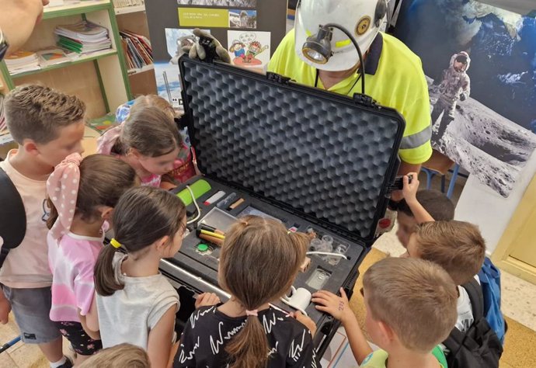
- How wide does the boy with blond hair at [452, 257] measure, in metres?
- approx. 0.28 m
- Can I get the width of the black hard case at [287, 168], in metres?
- approx. 0.75 m
